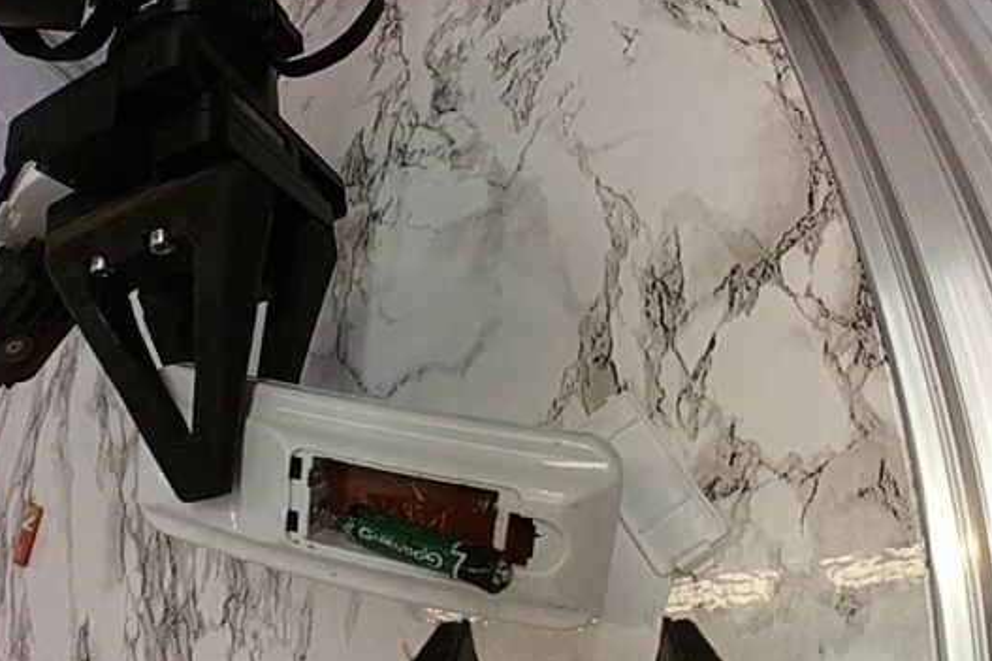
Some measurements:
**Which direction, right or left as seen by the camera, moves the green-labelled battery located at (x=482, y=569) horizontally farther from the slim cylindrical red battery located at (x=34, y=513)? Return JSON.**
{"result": "right"}

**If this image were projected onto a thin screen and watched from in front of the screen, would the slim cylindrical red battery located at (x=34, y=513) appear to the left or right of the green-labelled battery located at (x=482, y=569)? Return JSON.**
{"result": "left"}

